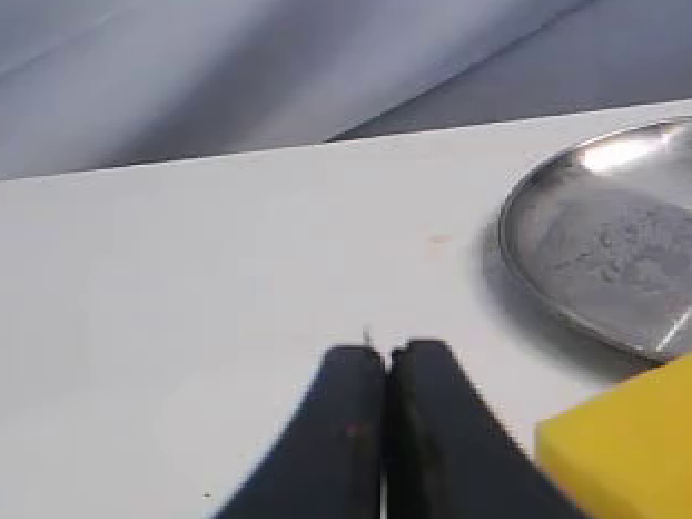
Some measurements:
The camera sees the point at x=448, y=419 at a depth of 3.9 inches.
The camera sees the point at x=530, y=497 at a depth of 3.4 inches.
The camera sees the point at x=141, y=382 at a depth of 19.2 inches.
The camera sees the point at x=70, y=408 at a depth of 18.9 inches.
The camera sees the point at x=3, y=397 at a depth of 19.4 inches.
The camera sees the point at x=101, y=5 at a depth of 31.1 inches.
